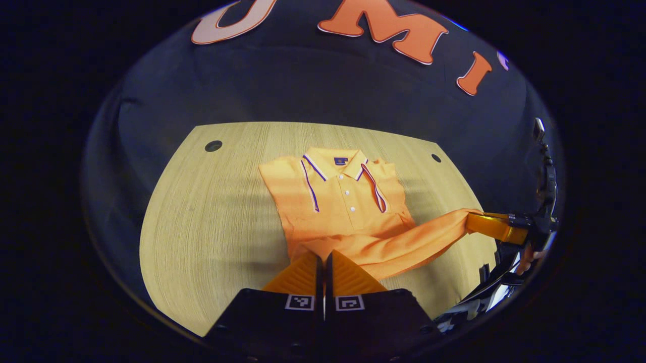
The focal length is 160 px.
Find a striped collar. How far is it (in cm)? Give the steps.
Pixel: (319, 157)
Edges: (309, 163), (361, 166)
Size in the image = √((361 - 309)² + (166 - 163)²) = 52 px
Actual size ≈ 13.9 cm
Distance = focal length × actual size / size in the image = 160 × 13.9 / 52 = 42.8 cm
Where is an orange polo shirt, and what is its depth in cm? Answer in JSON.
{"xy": [337, 192], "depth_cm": 37.7}
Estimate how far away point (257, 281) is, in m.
0.223
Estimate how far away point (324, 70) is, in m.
0.352
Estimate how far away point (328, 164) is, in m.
0.418
